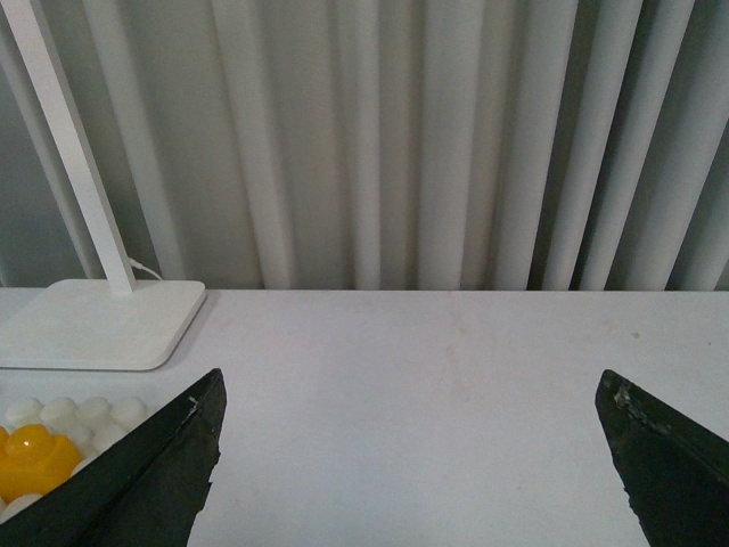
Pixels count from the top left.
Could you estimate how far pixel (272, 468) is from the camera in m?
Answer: 0.362
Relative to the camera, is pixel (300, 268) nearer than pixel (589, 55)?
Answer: nope
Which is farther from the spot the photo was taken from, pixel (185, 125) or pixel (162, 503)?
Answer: pixel (185, 125)
